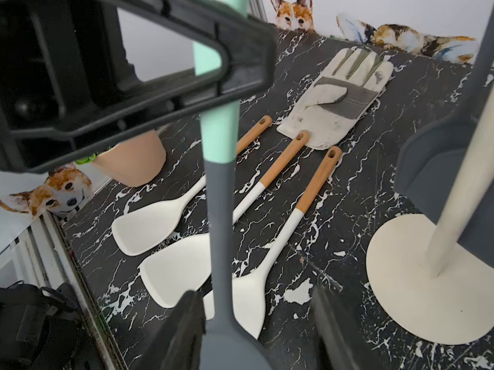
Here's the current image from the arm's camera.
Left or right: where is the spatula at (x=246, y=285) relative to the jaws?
left

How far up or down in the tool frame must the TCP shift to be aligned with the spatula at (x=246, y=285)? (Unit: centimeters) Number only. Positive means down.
23.9

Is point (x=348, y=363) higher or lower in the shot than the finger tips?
lower

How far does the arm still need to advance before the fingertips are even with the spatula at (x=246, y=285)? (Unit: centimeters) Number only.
19.5

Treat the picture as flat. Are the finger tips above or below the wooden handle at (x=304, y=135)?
below

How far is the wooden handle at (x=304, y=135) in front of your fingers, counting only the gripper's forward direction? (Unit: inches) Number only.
15.4

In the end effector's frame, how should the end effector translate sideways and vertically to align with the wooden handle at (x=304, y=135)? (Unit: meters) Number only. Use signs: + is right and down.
(0.079, 0.118)

